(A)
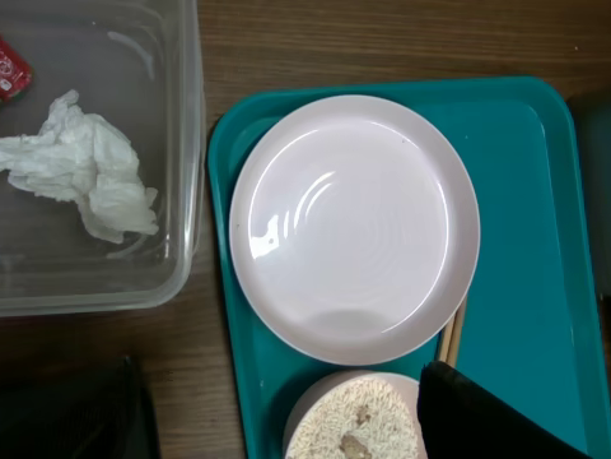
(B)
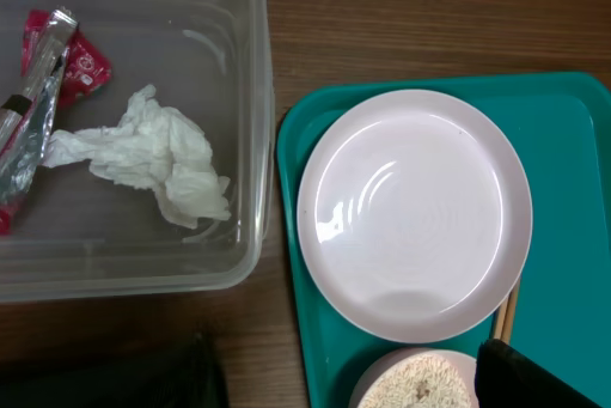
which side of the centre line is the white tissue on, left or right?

left

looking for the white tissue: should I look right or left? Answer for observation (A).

left

